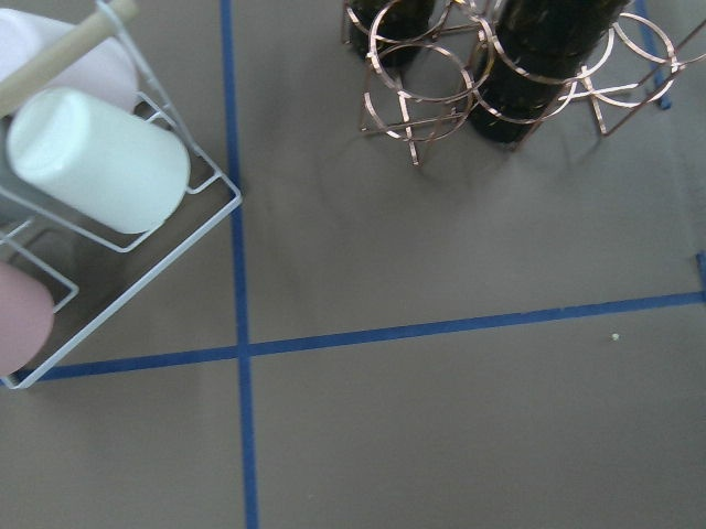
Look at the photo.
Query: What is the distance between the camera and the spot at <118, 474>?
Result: about 15.3in
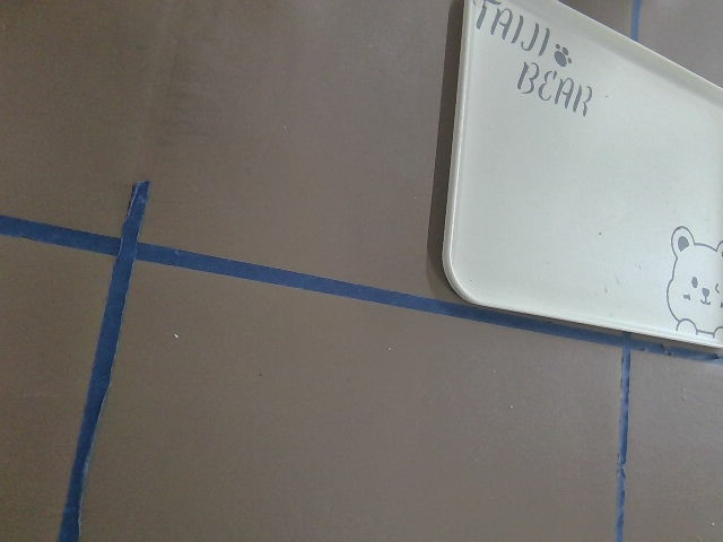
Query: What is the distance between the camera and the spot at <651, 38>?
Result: about 19.9in
